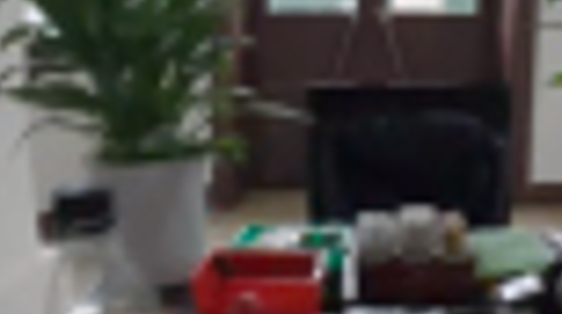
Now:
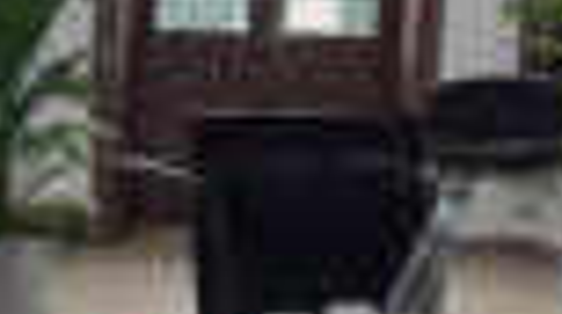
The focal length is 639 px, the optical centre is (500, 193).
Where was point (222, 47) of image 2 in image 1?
[332, 26]
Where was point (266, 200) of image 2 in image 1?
[367, 149]
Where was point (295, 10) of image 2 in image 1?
out of view
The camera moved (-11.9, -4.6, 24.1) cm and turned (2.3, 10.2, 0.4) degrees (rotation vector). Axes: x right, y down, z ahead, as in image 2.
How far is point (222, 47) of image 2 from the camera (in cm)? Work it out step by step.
In image 1: (332, 26)
Lens distortion: too large to triangulate
Estimated depth ≈ 321.9 cm
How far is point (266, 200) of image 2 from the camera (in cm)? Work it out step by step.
In image 1: (367, 149)
Lens distortion: too large to triangulate
Estimated depth ≈ 92.0 cm
